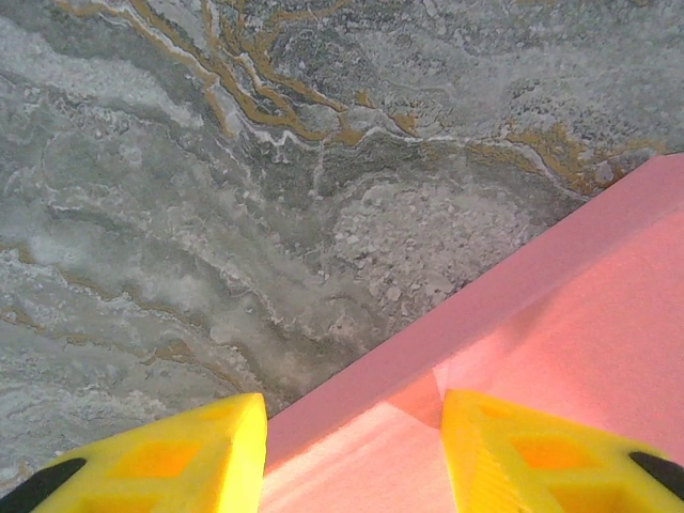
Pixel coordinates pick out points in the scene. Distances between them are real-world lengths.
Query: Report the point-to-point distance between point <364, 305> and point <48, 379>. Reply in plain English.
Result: Close to 9.8 cm.
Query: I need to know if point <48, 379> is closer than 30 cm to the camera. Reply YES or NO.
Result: YES.
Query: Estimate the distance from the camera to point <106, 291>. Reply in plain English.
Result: About 12.0 cm.
